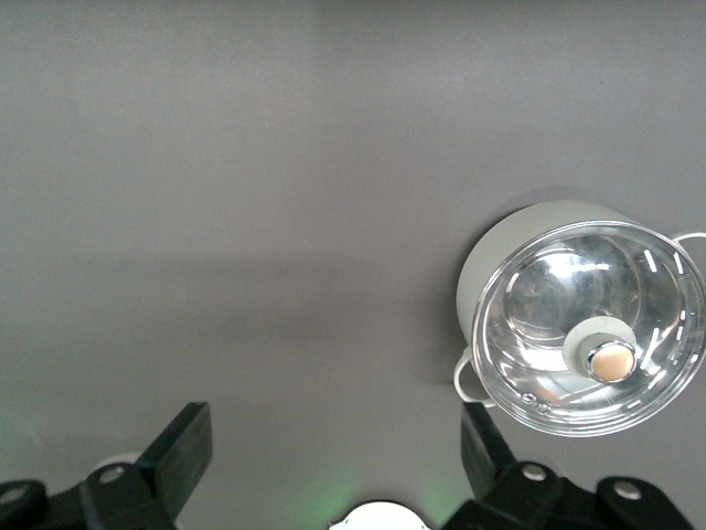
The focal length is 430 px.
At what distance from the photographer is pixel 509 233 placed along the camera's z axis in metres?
0.489

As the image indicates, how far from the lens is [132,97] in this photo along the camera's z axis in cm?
54.7

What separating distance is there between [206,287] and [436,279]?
1.071ft

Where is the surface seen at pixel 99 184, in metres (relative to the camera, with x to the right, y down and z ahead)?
(-0.354, -0.113, 0.585)

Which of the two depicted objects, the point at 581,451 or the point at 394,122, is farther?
the point at 581,451

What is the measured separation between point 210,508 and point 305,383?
31.3 cm

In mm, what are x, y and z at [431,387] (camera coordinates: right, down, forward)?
(112, 178, 630)

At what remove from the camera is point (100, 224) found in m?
0.602

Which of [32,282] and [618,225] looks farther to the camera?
[32,282]

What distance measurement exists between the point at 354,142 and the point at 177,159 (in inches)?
9.38

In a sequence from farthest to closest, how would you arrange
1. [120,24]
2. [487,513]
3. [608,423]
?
1. [120,24]
2. [608,423]
3. [487,513]

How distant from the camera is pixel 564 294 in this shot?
0.532 m

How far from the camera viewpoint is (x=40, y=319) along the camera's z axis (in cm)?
65.5

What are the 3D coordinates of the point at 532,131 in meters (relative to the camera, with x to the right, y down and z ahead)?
(0.215, -0.164, 0.518)

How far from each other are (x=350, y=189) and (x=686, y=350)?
432 mm

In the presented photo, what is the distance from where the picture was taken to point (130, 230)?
1.968ft

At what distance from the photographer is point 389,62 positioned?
509 millimetres

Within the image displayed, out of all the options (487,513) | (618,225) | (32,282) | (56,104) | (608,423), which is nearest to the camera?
(487,513)

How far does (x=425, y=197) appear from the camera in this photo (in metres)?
0.551

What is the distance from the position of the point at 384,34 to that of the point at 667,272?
1.382ft

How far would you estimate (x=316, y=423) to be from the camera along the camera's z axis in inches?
26.19

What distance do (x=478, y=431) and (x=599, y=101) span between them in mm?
513

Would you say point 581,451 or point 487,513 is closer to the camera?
point 487,513
